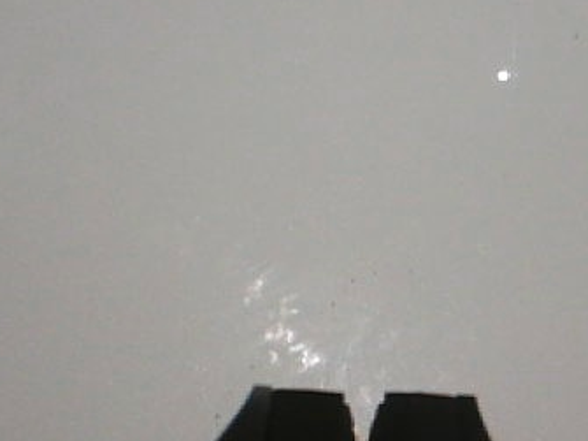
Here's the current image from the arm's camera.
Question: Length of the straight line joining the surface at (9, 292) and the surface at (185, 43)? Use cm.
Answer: 22.9

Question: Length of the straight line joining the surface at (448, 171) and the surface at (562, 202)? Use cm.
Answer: 6.7

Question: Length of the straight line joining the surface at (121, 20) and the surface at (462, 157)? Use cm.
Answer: 27.8

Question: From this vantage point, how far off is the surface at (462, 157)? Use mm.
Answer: 500

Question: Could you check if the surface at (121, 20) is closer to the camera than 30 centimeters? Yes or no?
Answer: no

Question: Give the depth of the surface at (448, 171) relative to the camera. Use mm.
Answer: 492

